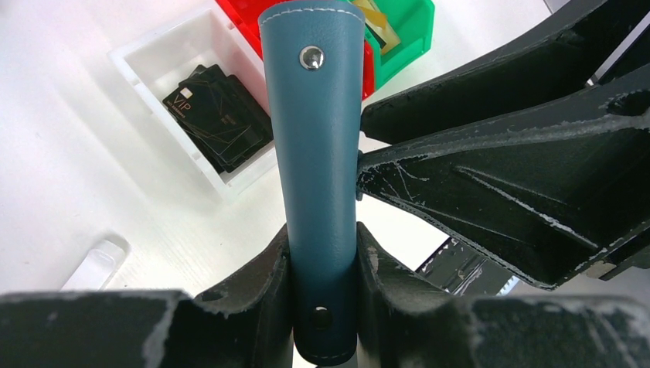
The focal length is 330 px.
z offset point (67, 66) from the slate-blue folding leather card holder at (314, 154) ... 11 inches
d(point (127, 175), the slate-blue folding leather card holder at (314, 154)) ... 14 inches
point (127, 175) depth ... 15 inches
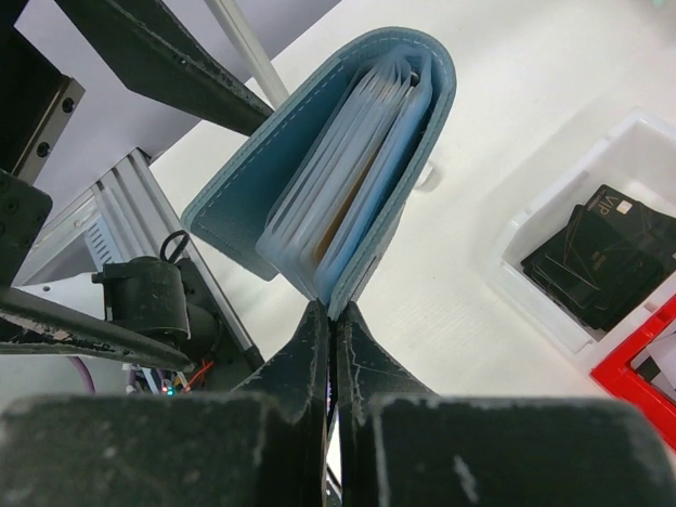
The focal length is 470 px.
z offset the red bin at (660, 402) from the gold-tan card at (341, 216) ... 9 inches
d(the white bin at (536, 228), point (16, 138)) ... 15 inches
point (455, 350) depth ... 17 inches
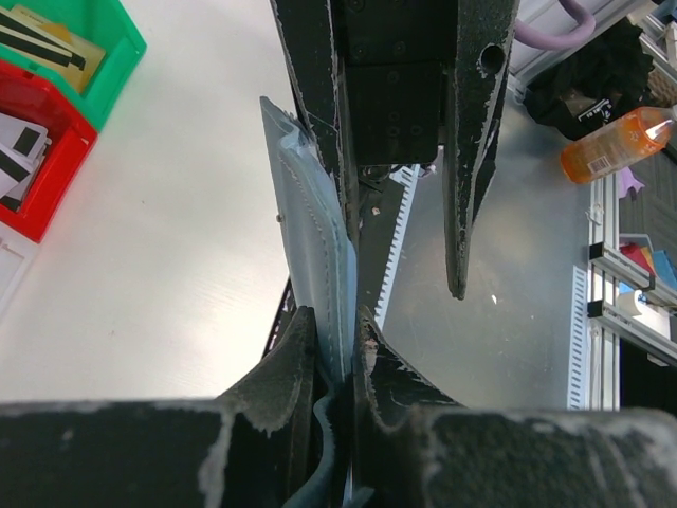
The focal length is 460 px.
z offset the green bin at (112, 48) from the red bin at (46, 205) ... 3 inches
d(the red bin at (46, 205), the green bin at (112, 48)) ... 8 inches
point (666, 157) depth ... 123 inches
